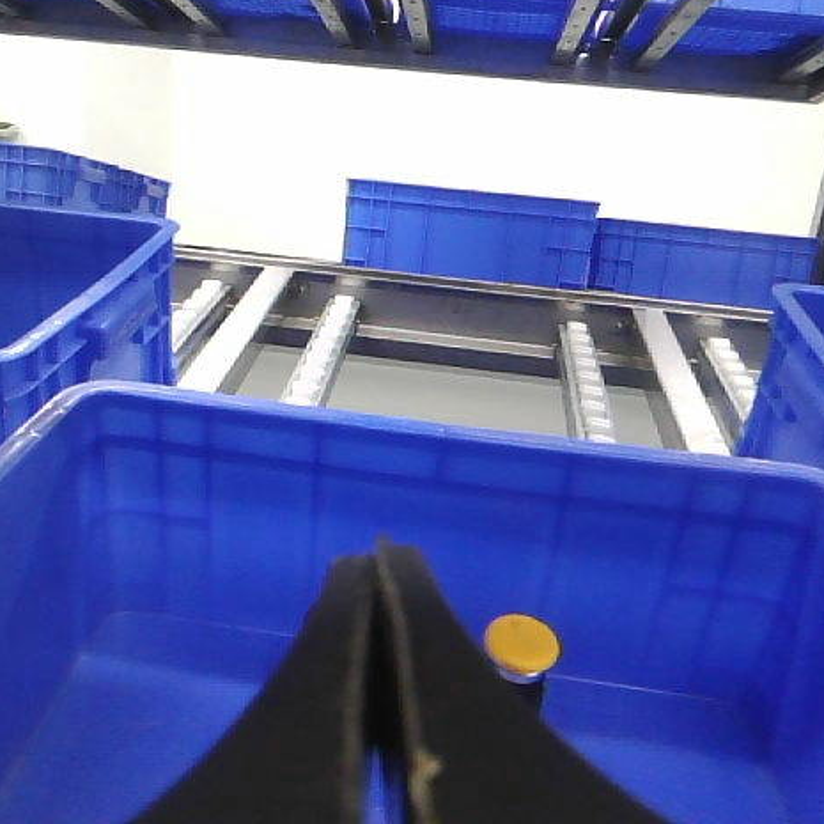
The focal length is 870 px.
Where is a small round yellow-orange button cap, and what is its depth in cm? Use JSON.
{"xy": [520, 642], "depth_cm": 44.5}
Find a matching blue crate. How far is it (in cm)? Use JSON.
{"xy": [43, 656], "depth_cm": 46.6}
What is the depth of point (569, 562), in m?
0.488
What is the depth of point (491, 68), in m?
1.847
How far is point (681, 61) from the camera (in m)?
1.805
